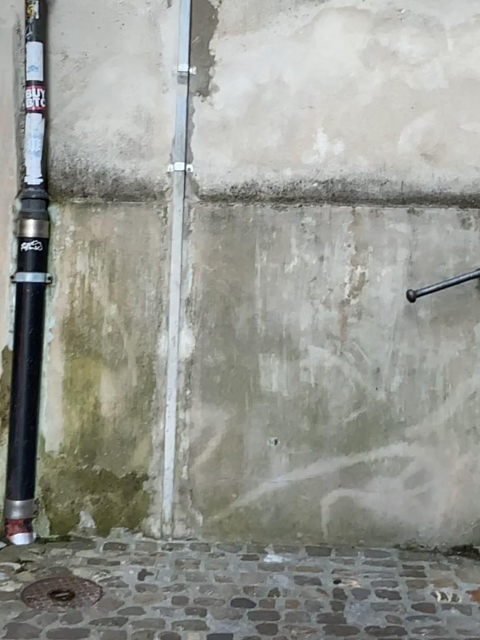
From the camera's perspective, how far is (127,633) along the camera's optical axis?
2823mm

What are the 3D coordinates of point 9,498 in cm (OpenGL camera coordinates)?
(-86, -66, -357)

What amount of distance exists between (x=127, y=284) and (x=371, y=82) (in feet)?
4.08

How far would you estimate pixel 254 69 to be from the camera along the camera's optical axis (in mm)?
3624

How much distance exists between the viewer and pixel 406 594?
10.3ft

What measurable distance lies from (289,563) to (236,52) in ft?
6.35

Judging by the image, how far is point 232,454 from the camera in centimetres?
360

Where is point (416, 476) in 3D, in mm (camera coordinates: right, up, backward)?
(668, -589, -3589)

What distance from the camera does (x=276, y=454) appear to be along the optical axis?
360cm

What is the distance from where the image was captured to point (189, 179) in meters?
3.61

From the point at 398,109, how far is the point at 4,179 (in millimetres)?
1564

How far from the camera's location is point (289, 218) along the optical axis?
3.60m

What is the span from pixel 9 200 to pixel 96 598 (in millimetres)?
1518

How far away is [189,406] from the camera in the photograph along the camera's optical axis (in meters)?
3.60

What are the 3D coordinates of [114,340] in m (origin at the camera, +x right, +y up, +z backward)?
(-0.48, -0.08, -3.61)

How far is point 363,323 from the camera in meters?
3.59
